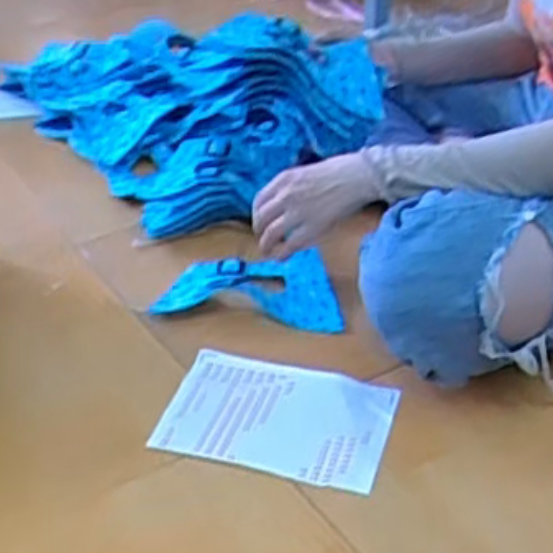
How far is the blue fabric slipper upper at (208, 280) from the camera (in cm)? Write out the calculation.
Edges: (148, 305), (344, 327)
Actual size ≈ 21.7 cm
Apparent size = sqrt((344 - 148)^2 + (327 - 305)^2) = 197 px
Focal length ≈ 990 px
Depth = focal length * actual size / apparent size = 990 * 21.7 / 197 = 109.1 cm
